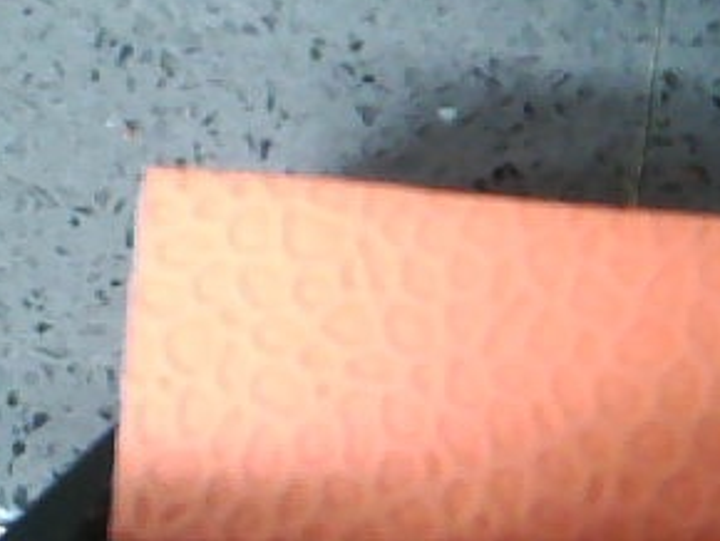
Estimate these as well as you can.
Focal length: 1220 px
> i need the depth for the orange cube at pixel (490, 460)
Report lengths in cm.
Approximately 9.5 cm.
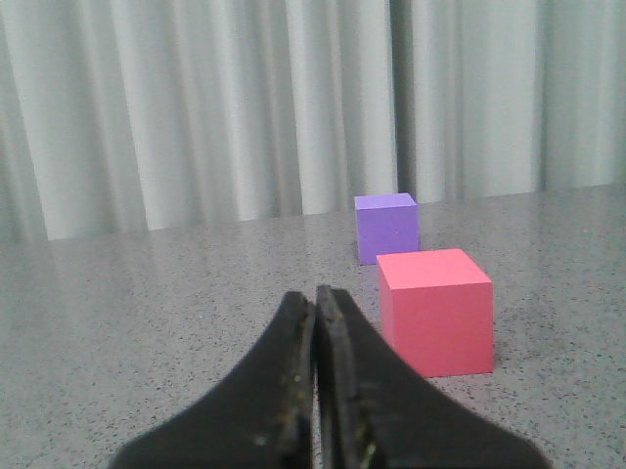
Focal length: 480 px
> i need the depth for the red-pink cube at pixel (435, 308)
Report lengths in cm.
Approximately 28.6 cm.
